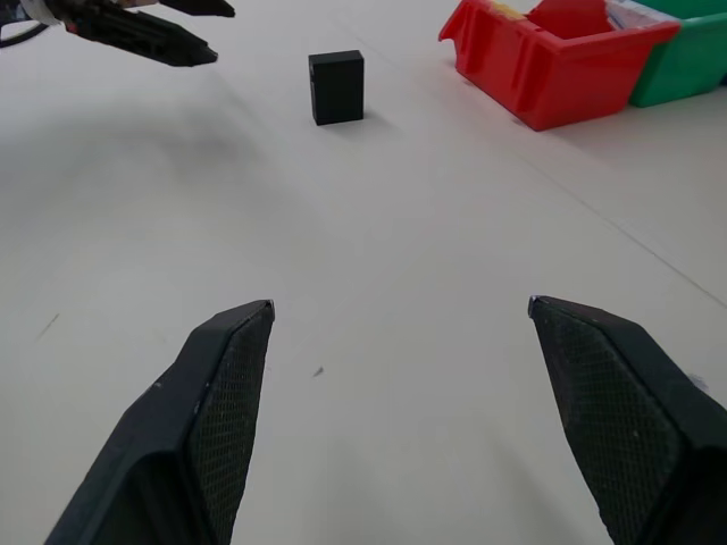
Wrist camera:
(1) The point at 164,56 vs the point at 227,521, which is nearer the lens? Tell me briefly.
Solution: The point at 227,521 is closest.
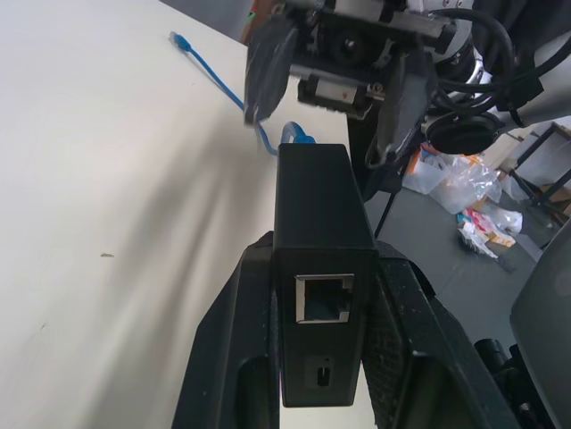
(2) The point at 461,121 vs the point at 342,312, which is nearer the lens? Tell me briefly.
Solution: The point at 342,312 is closest.
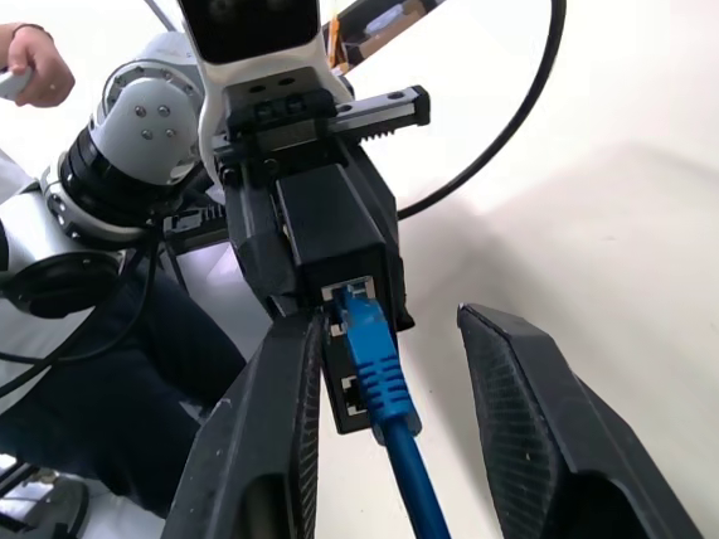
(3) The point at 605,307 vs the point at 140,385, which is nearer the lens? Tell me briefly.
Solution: The point at 605,307 is closest.
